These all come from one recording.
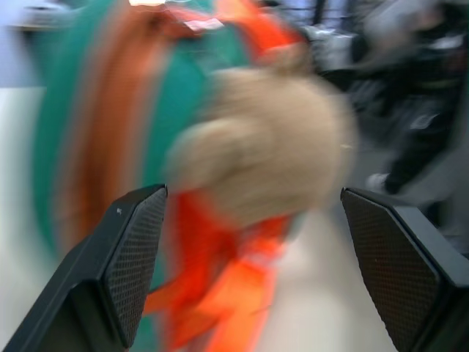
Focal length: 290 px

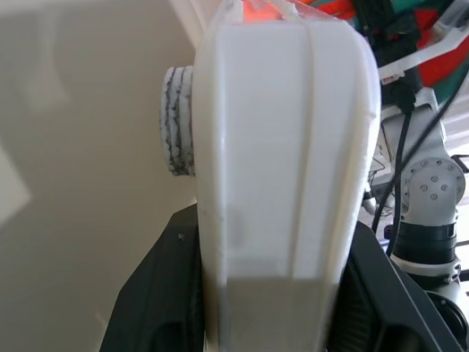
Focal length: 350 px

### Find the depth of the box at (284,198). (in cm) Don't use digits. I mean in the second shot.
six centimetres

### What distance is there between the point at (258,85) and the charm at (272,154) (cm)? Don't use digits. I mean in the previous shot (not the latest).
three centimetres

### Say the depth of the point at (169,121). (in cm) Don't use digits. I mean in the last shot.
seven centimetres

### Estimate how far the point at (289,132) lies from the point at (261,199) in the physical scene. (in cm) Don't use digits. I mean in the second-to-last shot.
three centimetres

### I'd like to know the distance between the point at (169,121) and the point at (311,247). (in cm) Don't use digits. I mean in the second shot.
three centimetres

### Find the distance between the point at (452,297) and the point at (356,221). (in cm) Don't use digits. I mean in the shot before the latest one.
four centimetres

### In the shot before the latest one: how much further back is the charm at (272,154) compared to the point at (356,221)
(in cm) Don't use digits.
three centimetres

